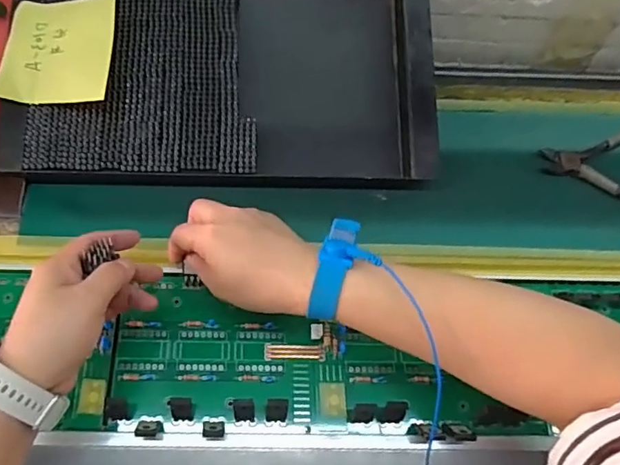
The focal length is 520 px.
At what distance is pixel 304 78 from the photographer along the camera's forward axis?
0.48 metres

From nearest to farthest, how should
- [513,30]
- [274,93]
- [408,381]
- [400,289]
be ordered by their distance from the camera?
[400,289]
[408,381]
[274,93]
[513,30]

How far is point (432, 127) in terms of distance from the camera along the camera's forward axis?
0.47m

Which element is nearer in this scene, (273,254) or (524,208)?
(273,254)

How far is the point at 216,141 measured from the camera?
0.44m

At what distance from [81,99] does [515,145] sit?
1.371 feet

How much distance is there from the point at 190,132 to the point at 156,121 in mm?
31

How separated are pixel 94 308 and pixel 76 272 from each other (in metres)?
0.03

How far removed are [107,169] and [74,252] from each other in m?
0.11

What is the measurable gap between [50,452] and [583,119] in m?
0.54

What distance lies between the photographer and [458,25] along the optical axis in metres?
0.60

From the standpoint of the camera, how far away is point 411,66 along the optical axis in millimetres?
483

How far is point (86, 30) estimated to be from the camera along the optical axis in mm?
428

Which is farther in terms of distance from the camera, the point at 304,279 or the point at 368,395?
the point at 368,395

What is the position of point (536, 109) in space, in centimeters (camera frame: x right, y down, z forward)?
(21.9, -12.0, 53.0)

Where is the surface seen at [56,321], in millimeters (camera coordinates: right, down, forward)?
(-152, 54, 297)

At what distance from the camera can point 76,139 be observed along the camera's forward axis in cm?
42.5

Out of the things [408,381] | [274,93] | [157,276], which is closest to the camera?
[157,276]

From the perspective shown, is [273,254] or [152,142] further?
[152,142]

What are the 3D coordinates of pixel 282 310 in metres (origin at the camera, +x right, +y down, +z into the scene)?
(-0.019, 0.053, 0.347)

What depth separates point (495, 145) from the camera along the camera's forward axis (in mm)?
554

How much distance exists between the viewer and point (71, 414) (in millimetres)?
368

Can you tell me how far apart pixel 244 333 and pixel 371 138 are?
0.694 ft
